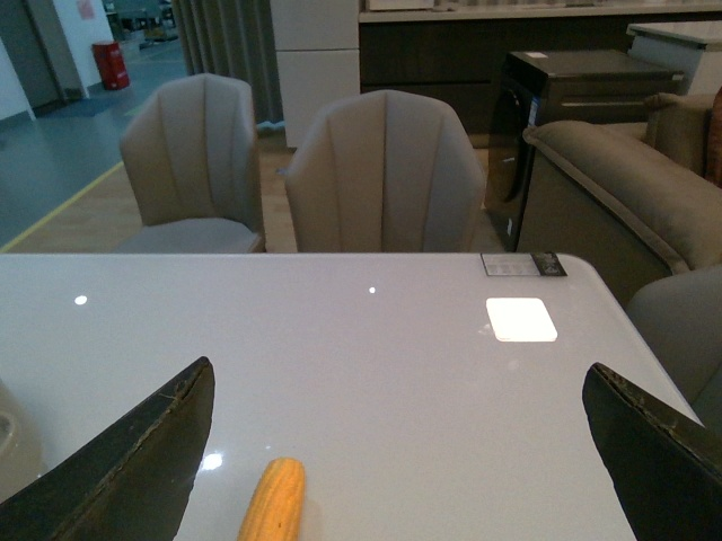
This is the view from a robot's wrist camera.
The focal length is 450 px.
Tell me if pixel (194, 470) is farther away than pixel (521, 458). Answer: no
How far is pixel (70, 485) from where the picture was taken? Answer in a sentence. Answer: The estimated depth of pixel (70, 485) from the camera is 6.4 centimeters.
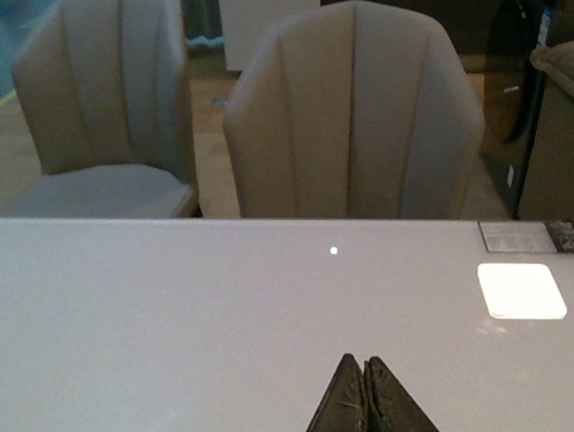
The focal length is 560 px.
Tell me if pixel (411, 24) is farther away than pixel (349, 420). Answer: yes
How far is pixel (285, 82) from where the picture was taken? Answer in a sentence. Answer: The estimated depth of pixel (285, 82) from the camera is 99.4 centimeters.
